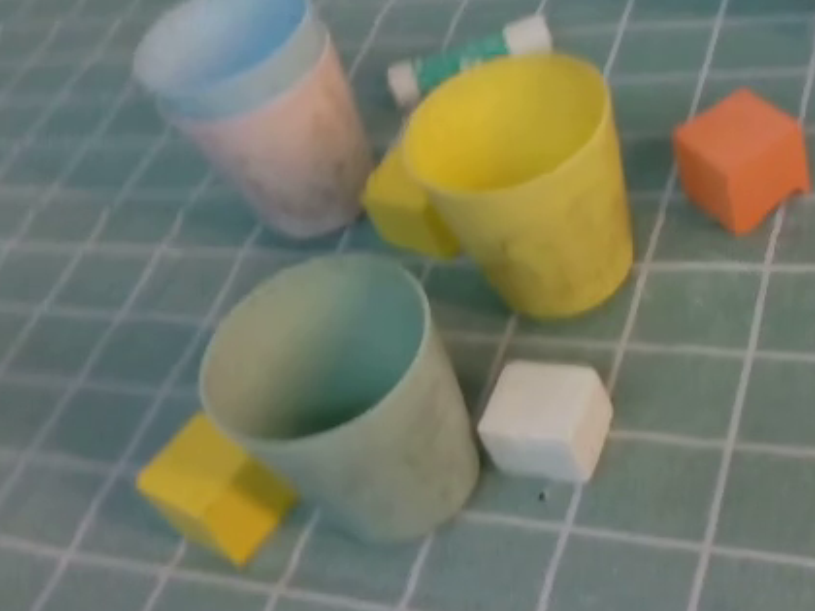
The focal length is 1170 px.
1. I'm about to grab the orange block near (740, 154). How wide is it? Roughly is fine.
Something like 5 centimetres.
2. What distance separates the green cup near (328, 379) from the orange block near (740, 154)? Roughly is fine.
Somewhere around 17 centimetres.
